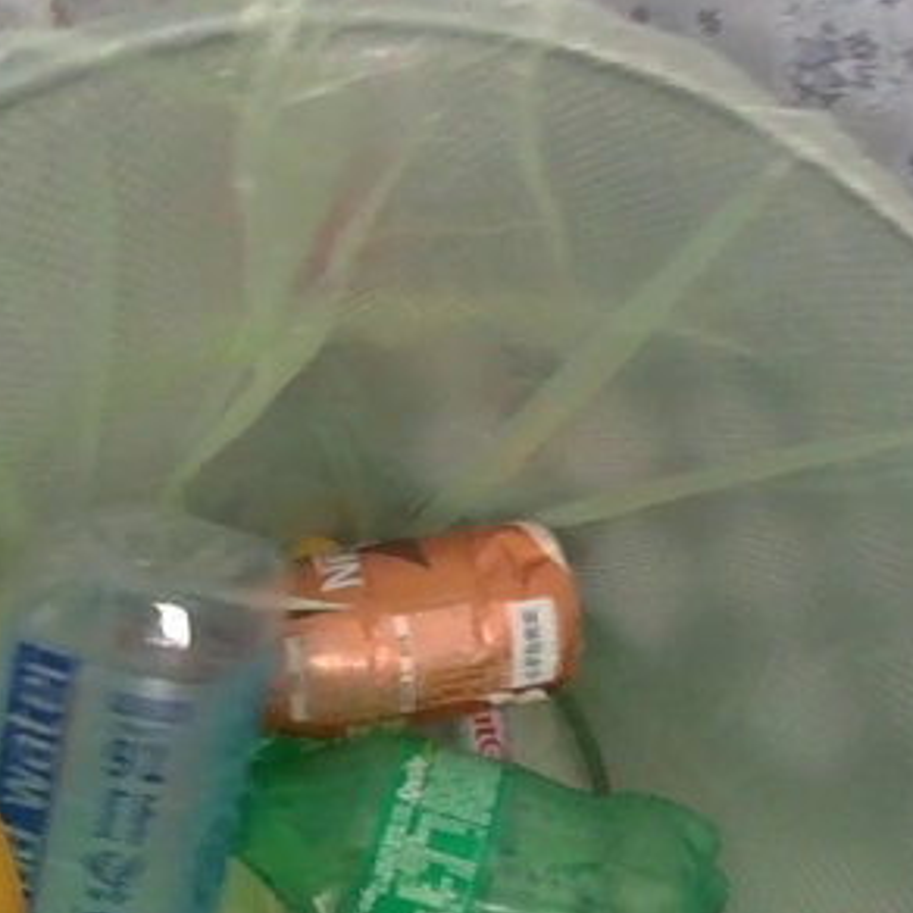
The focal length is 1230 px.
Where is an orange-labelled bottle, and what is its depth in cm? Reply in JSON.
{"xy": [420, 623], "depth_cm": 35.4}
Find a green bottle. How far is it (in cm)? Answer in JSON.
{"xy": [492, 873], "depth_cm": 32.7}
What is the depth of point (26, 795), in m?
0.267
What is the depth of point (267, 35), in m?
0.214
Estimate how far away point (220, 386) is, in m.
0.298
